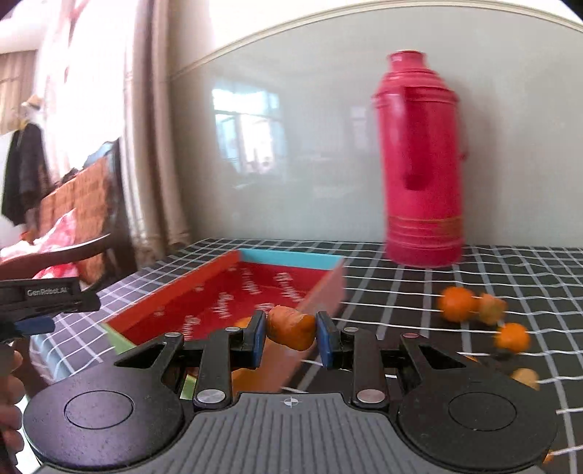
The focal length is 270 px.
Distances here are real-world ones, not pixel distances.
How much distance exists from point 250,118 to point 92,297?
22.73 inches

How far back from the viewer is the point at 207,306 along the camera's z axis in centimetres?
34.8

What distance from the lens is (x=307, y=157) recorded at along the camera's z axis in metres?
0.580

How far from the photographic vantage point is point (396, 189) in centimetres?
39.5

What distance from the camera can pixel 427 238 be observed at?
1.257ft

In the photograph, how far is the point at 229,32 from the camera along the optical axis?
1.825 ft

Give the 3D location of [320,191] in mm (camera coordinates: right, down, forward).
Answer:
(69, -133, 590)

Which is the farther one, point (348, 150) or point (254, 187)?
point (254, 187)

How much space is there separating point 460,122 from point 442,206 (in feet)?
0.699

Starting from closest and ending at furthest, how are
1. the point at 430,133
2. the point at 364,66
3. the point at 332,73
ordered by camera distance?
the point at 430,133
the point at 364,66
the point at 332,73

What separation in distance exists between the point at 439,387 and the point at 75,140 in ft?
6.764

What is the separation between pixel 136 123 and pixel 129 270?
463 millimetres

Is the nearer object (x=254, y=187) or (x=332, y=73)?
(x=332, y=73)

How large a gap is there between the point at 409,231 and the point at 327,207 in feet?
0.757

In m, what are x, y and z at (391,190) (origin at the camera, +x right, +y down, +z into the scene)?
(0.164, -0.099, 0.408)

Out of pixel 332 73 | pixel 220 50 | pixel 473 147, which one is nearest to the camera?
pixel 473 147

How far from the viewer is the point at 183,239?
75.2 cm

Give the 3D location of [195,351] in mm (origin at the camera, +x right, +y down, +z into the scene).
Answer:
(-32, 34, 85)

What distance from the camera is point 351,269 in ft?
1.414

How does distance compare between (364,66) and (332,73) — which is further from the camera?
(332,73)

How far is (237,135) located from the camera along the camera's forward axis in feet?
2.105

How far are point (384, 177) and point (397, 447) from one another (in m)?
0.438

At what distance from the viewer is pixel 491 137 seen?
388 mm
